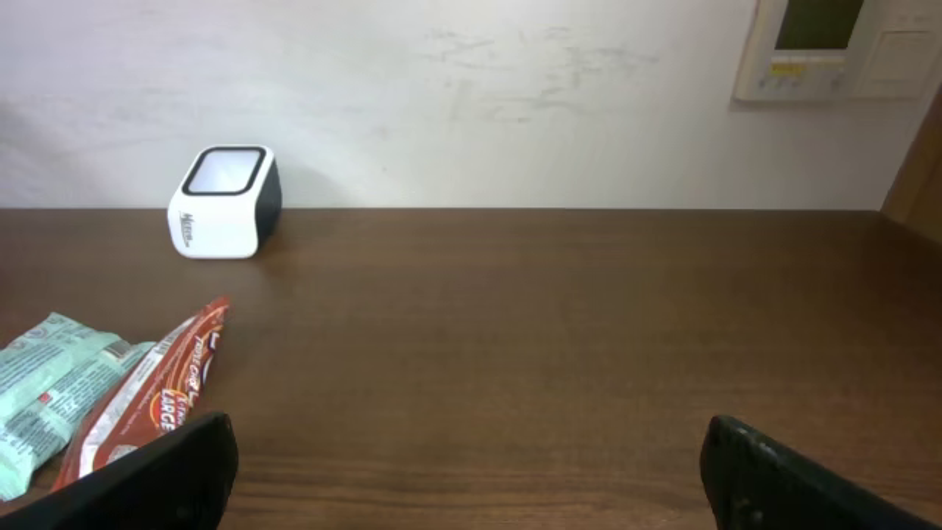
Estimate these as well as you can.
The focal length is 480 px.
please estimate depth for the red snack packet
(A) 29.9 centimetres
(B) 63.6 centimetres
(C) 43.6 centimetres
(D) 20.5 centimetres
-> (A)
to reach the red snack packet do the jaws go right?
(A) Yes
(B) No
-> (B)
